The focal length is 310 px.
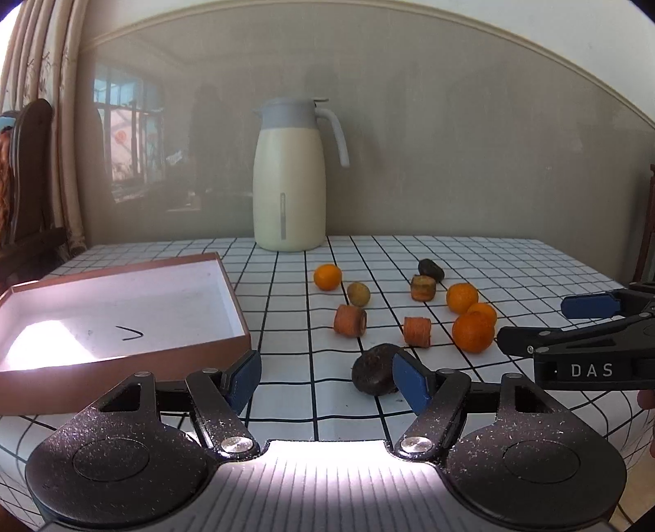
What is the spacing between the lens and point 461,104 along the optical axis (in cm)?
57.6

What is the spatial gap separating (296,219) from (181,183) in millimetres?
308

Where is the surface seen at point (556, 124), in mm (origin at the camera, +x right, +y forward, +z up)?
(646, 591, 446)

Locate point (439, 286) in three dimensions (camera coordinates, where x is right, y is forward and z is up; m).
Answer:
(0.158, 0.412, -0.006)

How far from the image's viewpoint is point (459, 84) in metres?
0.557

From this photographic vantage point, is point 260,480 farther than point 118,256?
No

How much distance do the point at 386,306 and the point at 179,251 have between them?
0.411 meters

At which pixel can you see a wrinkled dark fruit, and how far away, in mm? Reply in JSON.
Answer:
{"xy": [374, 375], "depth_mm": 214}

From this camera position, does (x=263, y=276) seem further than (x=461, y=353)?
Yes

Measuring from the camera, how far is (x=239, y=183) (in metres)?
0.617

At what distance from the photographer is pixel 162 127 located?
0.550 m

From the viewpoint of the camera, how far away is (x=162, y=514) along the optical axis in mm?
36

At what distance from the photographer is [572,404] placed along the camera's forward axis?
187 millimetres

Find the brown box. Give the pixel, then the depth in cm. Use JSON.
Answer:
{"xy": [123, 310], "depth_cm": 31.7}

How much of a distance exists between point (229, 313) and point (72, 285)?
0.239m

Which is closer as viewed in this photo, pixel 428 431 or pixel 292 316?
pixel 428 431

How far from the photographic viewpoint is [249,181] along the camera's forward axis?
24.33 inches

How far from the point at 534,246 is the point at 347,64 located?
604 mm

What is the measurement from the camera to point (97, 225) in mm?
613
